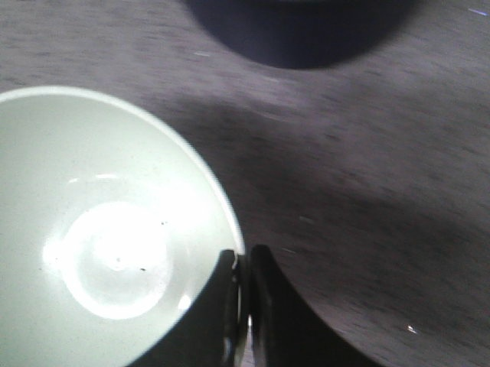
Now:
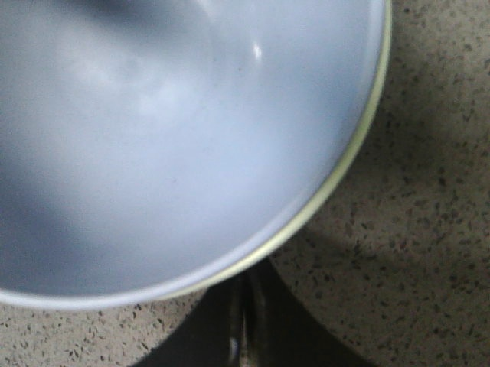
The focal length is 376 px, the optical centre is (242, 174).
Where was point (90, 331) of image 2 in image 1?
out of view
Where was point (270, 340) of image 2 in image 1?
on the gripper
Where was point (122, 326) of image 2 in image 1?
out of view
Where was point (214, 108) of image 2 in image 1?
out of view
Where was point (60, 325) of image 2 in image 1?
out of view
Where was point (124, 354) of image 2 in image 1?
out of view
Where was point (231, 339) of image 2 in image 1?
on the gripper
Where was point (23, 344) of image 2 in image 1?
out of view
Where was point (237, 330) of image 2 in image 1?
on the gripper
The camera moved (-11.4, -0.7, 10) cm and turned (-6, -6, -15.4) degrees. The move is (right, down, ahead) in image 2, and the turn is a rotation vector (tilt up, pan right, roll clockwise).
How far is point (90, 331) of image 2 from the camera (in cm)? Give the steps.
Same point in image 1: out of view, so can't triangulate
Depth ~ 15.5 cm
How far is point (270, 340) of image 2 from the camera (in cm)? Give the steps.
Same point in image 1: it moves with the camera, so can't triangulate
Depth ~ 6.8 cm
